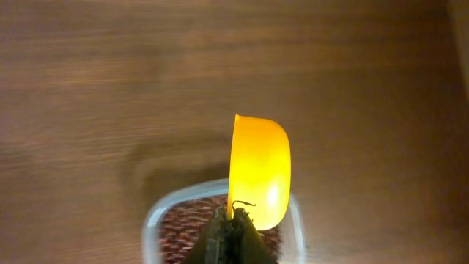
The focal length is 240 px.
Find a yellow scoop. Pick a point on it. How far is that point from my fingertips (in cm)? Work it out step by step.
Where the fingertips would meet: pixel (231, 219), depth ≈ 9.5 cm
Yellow scoop: pixel (259, 164), depth ≈ 11.3 cm
Forward = object depth - fingertip depth = 11.3 - 9.5 = 1.8 cm
Right of the fingertips ≈ 1.3 cm
Down from the fingertips ≈ -1.9 cm
Straight-line distance = √(forward² + right² + down²) = √(1.8² + 1.3² + (-1.9)²) = 2.9 cm
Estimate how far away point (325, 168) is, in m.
0.346
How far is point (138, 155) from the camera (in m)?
0.302
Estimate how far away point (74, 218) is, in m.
0.280
